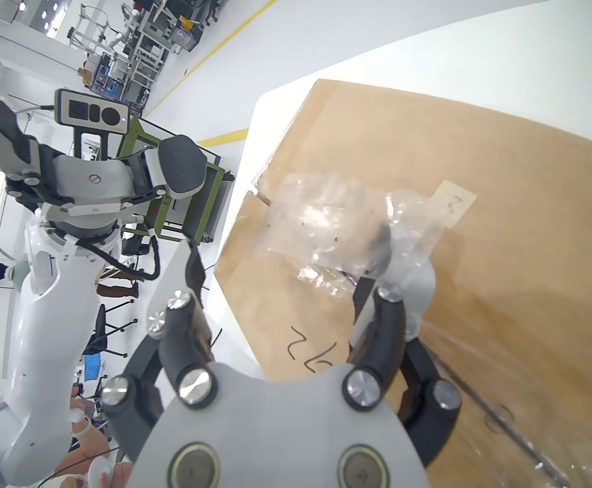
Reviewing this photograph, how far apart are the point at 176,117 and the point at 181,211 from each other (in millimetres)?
2130

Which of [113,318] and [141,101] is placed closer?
[113,318]

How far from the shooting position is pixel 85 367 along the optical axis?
294.3 cm

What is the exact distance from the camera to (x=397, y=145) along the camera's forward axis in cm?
13.8

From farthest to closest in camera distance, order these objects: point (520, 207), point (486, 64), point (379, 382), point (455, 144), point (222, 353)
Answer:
point (222, 353), point (486, 64), point (455, 144), point (520, 207), point (379, 382)

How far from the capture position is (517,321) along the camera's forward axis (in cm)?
8.6

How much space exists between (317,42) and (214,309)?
73.72 inches

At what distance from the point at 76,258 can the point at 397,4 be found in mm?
1820

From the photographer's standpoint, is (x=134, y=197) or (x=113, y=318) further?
(x=113, y=318)

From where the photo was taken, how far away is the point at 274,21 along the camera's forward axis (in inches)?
76.86

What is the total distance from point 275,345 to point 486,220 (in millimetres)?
165

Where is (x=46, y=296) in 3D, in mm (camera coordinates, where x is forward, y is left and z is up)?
(231, 271, -69)

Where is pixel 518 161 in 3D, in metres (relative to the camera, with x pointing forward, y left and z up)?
(0.094, -0.111, 0.036)

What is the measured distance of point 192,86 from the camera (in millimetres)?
3012

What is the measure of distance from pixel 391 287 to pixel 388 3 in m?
1.84

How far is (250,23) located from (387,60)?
2.92 m

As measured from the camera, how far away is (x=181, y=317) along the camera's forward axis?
0.08 meters

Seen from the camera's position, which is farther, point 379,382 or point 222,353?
point 222,353

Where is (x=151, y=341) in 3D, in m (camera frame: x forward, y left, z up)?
(0.078, 0.049, -0.038)

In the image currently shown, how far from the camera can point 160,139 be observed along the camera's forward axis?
143.1 cm

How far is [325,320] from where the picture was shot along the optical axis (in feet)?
0.51

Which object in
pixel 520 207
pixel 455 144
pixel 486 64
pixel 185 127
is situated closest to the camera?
pixel 520 207

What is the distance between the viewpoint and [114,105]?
8.74 inches
